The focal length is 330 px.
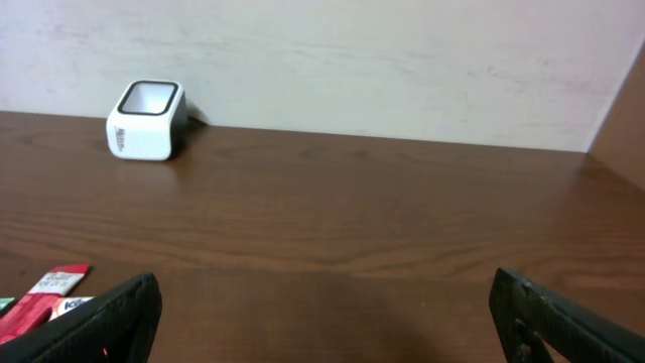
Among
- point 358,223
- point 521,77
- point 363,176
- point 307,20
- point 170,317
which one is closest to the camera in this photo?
point 170,317

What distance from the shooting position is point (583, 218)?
425 mm

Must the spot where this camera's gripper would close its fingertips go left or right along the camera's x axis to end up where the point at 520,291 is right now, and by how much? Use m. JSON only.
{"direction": "right", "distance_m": 0.051}

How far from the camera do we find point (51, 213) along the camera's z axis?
359mm

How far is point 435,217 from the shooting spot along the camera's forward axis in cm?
40.3

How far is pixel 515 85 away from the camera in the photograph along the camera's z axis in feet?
1.825

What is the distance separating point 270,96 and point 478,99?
14.26 inches

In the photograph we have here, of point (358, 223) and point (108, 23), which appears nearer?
point (358, 223)

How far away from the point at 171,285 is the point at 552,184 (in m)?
0.541

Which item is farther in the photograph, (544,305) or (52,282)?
(52,282)

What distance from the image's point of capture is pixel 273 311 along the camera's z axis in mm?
274

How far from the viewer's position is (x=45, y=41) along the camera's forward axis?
1.712 feet

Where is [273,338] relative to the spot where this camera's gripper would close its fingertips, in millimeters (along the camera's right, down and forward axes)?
(-36, 88, 159)

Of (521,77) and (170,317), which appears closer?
(170,317)

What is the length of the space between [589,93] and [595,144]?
0.101 meters

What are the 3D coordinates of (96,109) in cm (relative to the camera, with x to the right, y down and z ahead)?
(-39.8, -12.6, 57.7)

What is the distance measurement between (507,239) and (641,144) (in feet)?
1.158

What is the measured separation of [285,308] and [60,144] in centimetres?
45.0

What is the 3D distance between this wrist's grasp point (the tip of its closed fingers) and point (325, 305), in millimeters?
203

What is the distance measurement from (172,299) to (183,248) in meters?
0.063

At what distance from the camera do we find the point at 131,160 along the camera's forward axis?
1.528ft

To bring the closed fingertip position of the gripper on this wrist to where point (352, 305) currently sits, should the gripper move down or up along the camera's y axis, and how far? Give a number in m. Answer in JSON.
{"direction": "down", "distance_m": 0.074}

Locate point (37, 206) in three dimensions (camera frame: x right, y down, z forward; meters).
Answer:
(-0.320, 0.030, 0.367)

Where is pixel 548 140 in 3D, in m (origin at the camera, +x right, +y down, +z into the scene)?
(0.429, -0.074, 0.607)

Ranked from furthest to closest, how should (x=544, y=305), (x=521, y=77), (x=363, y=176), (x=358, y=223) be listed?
(x=521, y=77) → (x=363, y=176) → (x=358, y=223) → (x=544, y=305)

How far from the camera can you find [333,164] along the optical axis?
1.646ft

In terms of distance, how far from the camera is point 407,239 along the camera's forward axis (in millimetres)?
364
